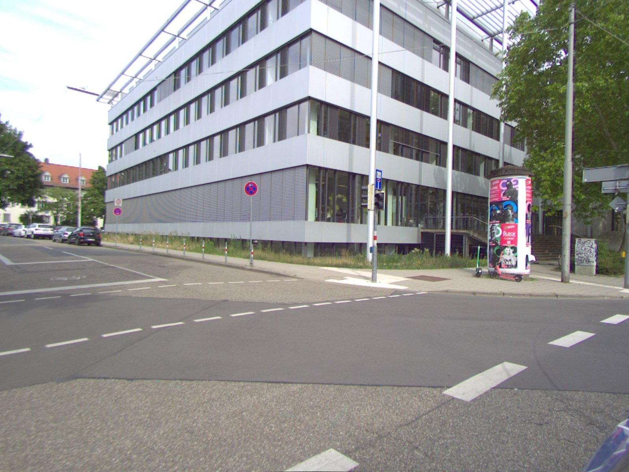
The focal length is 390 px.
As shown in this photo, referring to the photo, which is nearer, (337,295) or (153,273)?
(337,295)

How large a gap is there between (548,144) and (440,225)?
40.3 ft

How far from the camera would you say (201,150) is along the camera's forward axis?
1338 inches

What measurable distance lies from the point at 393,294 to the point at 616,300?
6.10 metres

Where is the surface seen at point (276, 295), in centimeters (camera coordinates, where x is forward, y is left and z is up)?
(914, 88, -134)

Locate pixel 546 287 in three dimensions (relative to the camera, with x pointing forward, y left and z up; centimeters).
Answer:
(1222, -728, -157)

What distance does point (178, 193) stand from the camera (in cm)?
3670

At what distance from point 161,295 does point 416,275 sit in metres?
9.19

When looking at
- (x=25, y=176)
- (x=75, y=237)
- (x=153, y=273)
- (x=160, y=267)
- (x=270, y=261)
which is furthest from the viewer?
(x=25, y=176)

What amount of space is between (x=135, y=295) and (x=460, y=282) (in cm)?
967

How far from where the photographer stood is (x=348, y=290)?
10743 mm

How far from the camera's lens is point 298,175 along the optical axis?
22777mm

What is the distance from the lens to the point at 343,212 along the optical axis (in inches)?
1073

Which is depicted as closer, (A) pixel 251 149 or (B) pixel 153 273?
(B) pixel 153 273

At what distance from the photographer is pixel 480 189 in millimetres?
34993

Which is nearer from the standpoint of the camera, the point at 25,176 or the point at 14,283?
the point at 14,283

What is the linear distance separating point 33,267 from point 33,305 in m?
8.01

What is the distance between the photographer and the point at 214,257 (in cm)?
2066

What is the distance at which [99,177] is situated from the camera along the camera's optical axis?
2953 inches

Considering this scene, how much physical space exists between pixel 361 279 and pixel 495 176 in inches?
266

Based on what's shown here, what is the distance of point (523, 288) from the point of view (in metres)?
11.6

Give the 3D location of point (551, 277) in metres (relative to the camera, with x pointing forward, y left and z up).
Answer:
(15.44, -9.39, -1.58)

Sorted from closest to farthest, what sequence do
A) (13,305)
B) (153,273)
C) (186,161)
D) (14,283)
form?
(13,305) < (14,283) < (153,273) < (186,161)
